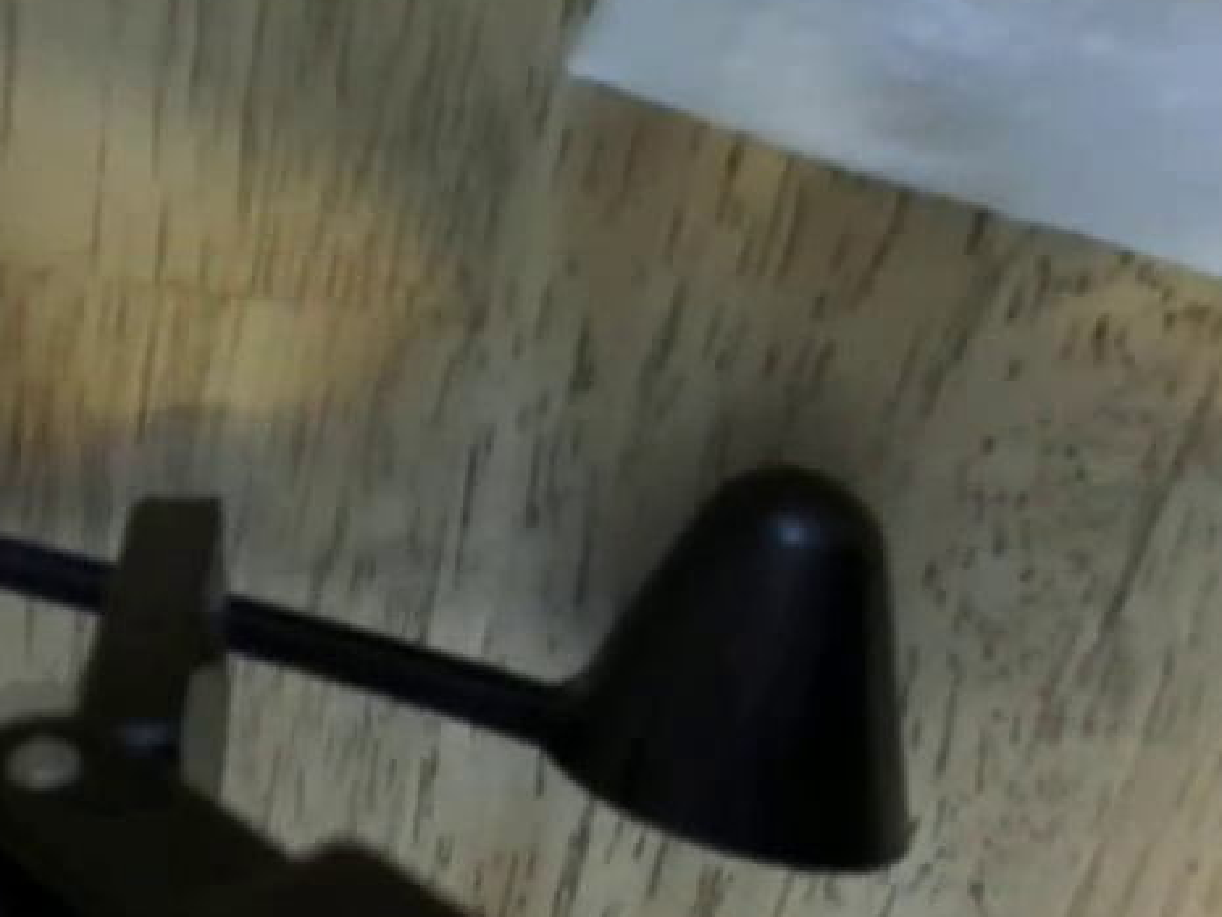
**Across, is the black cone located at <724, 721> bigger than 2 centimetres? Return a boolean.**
True

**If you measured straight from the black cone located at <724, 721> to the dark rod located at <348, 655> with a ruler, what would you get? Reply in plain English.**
4 centimetres

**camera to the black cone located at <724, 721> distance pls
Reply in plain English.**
18 centimetres or so.

